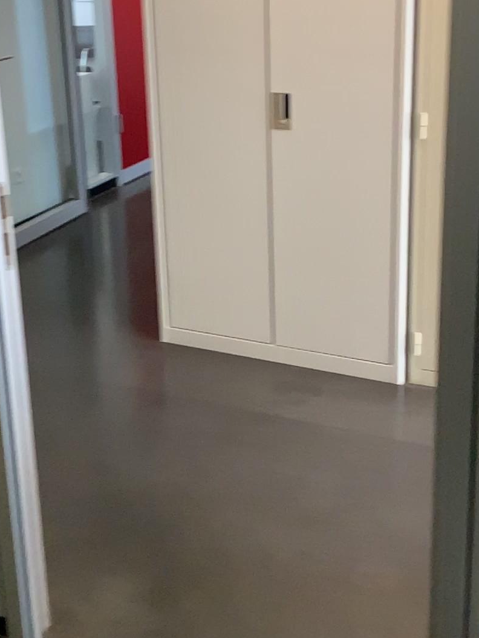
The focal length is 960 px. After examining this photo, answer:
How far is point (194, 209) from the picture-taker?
12.1 feet

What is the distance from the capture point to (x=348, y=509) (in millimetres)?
2837

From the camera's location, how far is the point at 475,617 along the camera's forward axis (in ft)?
6.07

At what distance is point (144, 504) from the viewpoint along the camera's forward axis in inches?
114

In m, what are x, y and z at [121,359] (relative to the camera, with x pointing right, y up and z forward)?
(-0.46, -0.16, 3.82)

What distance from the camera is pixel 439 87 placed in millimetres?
3179

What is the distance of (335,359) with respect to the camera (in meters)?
3.68

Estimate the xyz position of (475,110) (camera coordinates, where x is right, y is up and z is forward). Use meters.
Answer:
(0.36, 0.32, 1.46)

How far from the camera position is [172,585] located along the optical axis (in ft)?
8.36

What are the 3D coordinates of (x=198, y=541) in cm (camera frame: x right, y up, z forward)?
(-11, -60, 272)

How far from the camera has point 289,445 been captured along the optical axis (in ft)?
10.5

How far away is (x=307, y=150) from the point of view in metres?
3.41
